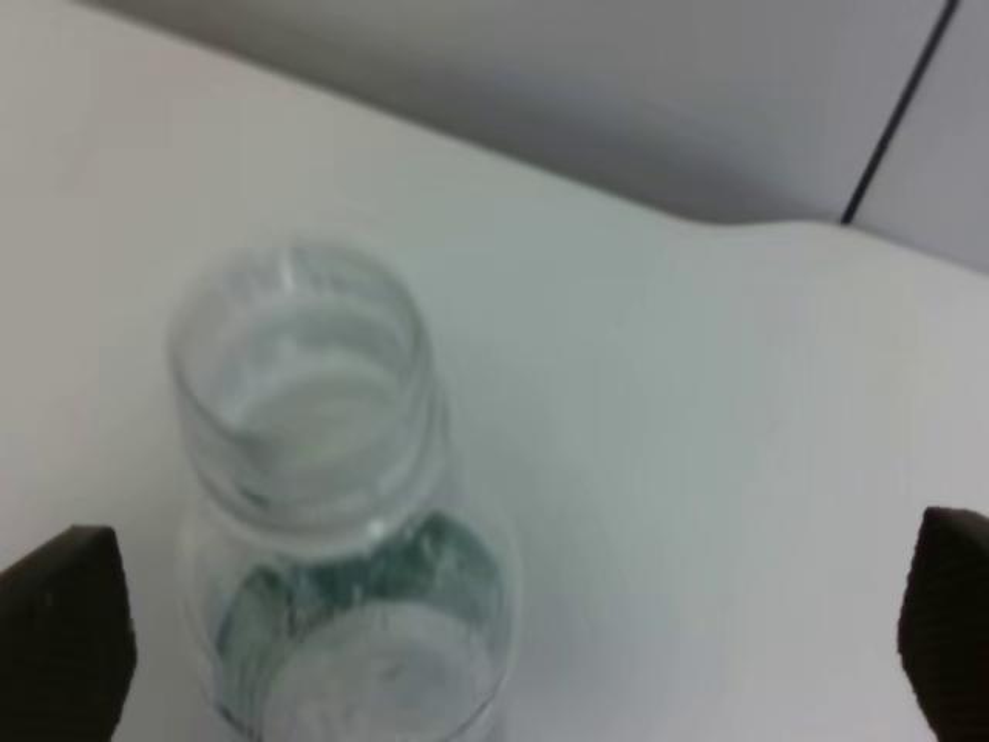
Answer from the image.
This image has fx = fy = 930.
Query: Euclidean distance, fingertips → the bottle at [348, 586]?
Result: 154 mm
